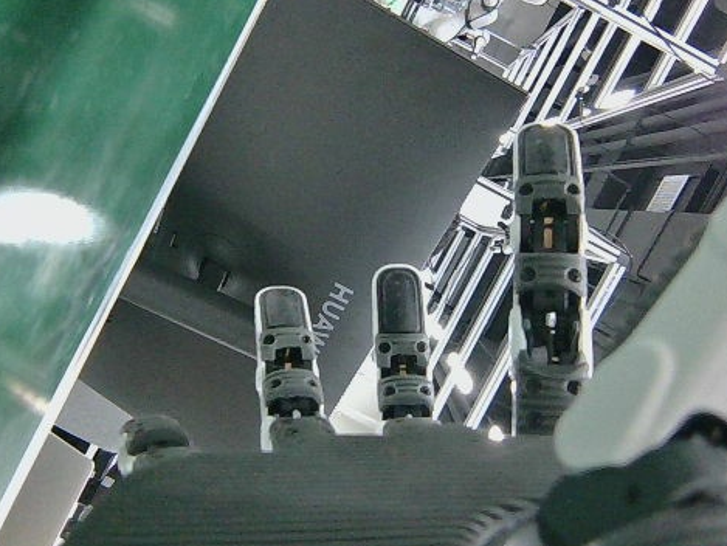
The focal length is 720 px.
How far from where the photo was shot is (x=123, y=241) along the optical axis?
0.230 metres

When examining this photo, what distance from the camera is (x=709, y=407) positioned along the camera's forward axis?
0.071 meters

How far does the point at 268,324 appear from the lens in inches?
9.08

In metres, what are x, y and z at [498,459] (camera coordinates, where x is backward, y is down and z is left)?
(-0.092, 0.024, -0.017)

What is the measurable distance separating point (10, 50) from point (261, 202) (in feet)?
1.618

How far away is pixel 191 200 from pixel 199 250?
46 mm

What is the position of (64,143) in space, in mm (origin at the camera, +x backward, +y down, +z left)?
(-143, -26, 60)

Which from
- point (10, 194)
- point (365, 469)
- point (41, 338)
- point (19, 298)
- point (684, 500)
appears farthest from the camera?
point (41, 338)

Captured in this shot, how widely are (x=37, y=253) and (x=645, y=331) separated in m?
0.132

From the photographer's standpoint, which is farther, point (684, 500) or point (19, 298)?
point (19, 298)

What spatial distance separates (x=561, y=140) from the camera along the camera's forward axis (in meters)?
0.189

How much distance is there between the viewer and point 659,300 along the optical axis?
0.259 feet

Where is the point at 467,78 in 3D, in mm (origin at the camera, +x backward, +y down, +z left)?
(-511, -139, -74)

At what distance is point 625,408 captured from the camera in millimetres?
75

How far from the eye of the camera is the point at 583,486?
0.074m

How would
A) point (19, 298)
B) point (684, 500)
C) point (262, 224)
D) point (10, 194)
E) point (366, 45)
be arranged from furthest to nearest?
point (262, 224) → point (366, 45) → point (19, 298) → point (10, 194) → point (684, 500)

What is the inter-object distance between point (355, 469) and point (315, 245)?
0.515 meters

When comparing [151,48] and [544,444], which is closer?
[544,444]

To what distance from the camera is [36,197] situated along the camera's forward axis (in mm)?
144

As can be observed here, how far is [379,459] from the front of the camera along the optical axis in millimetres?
92

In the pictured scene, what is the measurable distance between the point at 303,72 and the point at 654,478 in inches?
20.13

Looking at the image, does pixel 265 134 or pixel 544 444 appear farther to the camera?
pixel 265 134
